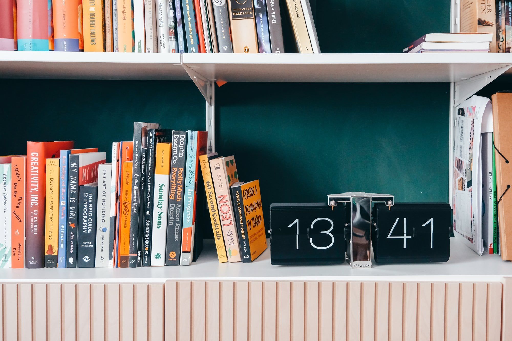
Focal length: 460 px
Please report the distance between the lens and the hardcover book at (137, 187). (Unit: cm) Return JSON.
Answer: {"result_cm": 87.8}
Measure the straight-line distance from the hardcover book at (137, 187) to the book with orange cover at (38, 197). (Unit: cm) Return JSON.
Answer: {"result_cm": 18.9}
Find the depth of the book with orange cover at (38, 197). (Unit: cm) Return JSON.
Answer: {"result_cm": 87.4}
So how far is the orange book spine at (18, 211) from the book spine at (148, 200) in cm? Return JSON.
Answer: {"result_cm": 24.7}
Relative to the camera, is the white book spine at (113, 196) farther off than the spot at pixel (108, 96)? Return JSON.
Answer: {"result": false}
